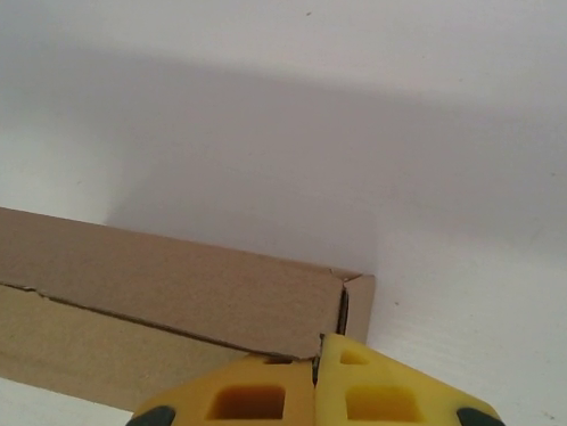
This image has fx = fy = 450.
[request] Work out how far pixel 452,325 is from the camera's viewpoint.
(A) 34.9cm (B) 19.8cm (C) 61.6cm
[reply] B
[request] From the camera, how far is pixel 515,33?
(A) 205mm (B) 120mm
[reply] A
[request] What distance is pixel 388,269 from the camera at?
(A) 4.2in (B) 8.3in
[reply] B
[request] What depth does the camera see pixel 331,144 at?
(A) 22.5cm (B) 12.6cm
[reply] A
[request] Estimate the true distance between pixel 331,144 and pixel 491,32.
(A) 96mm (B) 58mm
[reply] A
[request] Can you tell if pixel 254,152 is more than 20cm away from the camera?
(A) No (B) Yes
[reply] B
